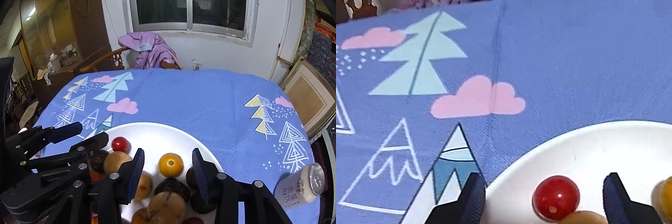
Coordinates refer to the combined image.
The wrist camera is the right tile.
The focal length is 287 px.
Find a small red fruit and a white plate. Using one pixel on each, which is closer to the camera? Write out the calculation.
Small red fruit: pixel (556, 197), depth ≈ 17.1 cm
White plate: pixel (631, 142), depth ≈ 20.7 cm
Depths: 17.1 < 20.7
Closer: small red fruit
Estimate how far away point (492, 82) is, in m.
0.274
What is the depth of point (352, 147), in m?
0.221
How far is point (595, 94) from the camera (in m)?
0.273
